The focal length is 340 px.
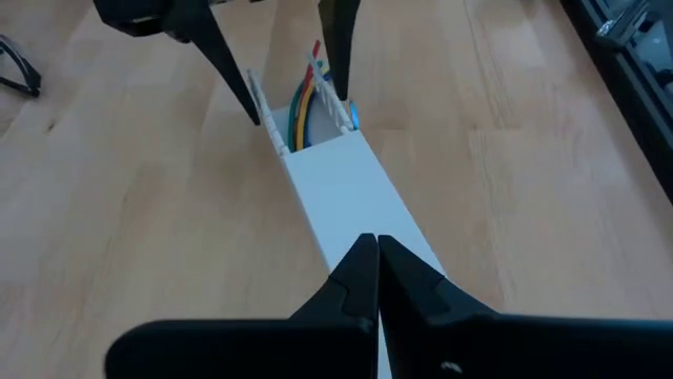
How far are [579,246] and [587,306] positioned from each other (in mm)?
39

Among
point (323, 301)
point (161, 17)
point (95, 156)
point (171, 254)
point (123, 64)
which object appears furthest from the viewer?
point (123, 64)

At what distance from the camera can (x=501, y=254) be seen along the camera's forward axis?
220mm

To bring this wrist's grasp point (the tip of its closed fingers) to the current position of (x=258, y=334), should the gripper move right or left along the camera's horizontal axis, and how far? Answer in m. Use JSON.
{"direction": "left", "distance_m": 0.019}

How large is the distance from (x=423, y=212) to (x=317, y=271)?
8.3 centimetres

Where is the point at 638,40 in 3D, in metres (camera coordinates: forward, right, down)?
(0.286, 0.250, -0.127)

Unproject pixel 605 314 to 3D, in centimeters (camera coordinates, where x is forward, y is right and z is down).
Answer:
(19.9, 15.4, 7.2)

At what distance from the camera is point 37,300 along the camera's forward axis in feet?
0.712

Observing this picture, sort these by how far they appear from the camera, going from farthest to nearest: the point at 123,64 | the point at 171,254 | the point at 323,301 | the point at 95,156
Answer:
the point at 123,64 > the point at 95,156 > the point at 171,254 > the point at 323,301

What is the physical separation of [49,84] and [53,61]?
0.037 m

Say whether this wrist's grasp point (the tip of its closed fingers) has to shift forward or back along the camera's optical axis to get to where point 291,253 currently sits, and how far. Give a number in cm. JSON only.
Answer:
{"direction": "forward", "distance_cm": 11.8}

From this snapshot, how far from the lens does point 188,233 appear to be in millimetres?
238

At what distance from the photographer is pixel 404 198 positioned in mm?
245

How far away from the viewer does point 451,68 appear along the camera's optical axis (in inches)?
12.31

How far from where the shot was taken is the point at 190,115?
0.973 ft

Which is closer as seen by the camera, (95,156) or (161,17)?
(161,17)

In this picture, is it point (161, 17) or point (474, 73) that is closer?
point (161, 17)

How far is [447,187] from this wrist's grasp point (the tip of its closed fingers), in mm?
155

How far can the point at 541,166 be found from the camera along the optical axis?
0.253 metres

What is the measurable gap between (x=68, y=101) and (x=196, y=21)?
0.204 m

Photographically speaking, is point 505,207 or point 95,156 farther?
point 95,156

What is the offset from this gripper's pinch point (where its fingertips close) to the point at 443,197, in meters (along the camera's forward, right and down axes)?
(0.134, 0.062, -0.014)

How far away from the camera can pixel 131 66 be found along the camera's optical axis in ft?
1.096

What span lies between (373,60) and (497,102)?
11.7 cm

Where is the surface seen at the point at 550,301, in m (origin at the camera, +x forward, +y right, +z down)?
(0.204, 0.125, 0.066)

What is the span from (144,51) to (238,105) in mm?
138

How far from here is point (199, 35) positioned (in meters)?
0.200
